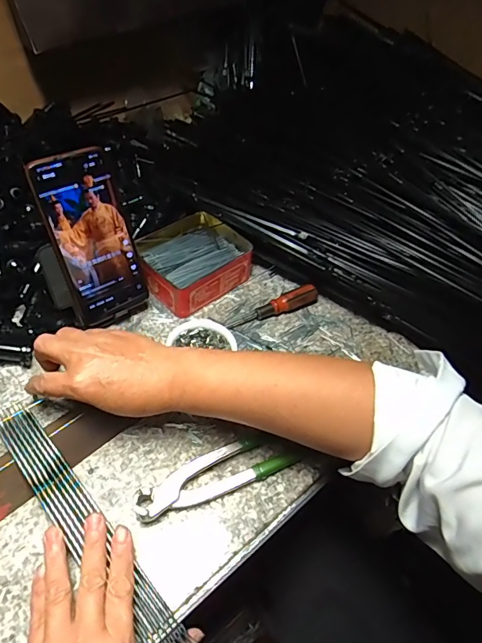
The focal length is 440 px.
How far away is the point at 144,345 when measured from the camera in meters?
0.378

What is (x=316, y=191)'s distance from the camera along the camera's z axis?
51.7 centimetres

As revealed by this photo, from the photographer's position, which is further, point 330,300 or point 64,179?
point 330,300

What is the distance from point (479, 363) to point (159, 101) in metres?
0.611

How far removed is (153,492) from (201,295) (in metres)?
0.224

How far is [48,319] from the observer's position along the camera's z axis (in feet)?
1.532

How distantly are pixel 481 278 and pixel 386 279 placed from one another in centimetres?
9.4

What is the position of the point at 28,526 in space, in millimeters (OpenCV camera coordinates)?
(-171, 165, 354)

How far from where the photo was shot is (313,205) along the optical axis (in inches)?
20.39

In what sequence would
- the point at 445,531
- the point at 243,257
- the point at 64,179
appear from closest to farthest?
the point at 445,531
the point at 64,179
the point at 243,257

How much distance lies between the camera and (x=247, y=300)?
0.539 metres

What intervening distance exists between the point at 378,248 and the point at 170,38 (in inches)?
18.50

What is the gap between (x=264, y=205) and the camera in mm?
533

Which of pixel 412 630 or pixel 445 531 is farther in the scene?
pixel 412 630

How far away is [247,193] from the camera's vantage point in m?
0.546

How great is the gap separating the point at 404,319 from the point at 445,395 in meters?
0.194

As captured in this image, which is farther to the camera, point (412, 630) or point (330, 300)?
point (330, 300)

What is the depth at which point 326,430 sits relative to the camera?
333 mm

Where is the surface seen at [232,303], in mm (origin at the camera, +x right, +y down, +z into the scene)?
(-10, -22, 534)

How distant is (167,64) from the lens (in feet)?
2.249

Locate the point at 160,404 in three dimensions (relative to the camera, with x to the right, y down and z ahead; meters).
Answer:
(-0.066, 0.068, 0.360)

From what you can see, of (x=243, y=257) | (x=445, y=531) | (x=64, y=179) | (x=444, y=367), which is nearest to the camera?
(x=445, y=531)

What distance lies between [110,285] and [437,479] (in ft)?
1.154
